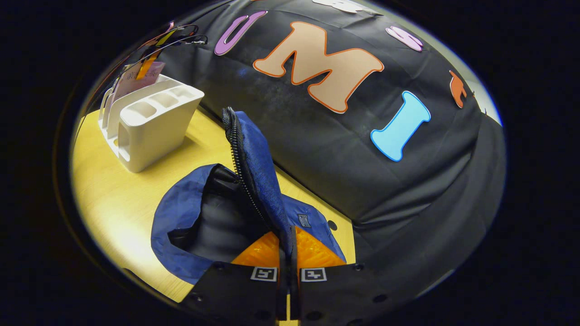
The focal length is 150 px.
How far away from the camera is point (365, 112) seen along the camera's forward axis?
39.7 cm

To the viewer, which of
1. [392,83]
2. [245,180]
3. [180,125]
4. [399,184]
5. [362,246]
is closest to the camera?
[245,180]

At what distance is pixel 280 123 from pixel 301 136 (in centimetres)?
8.7

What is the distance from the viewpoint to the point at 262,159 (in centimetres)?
11.1

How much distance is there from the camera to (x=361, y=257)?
2.010 ft

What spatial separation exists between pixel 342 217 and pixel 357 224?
0.379 ft

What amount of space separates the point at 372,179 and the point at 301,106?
15.68 inches

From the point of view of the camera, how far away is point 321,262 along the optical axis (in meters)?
0.074

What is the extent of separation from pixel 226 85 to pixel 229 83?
21mm

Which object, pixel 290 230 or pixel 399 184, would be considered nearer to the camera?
pixel 290 230

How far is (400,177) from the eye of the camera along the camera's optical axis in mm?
467

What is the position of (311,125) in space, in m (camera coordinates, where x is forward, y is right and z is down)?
(0.452, 0.069, -0.154)

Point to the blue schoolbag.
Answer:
(181, 218)

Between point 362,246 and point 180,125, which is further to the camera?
point 362,246

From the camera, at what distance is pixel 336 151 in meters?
0.474

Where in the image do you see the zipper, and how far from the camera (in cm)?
[236, 149], 10.4 cm

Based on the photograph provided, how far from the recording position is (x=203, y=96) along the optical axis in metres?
0.288

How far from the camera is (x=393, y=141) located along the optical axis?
1.376ft

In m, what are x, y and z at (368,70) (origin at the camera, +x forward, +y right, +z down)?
(0.317, 0.251, -0.357)
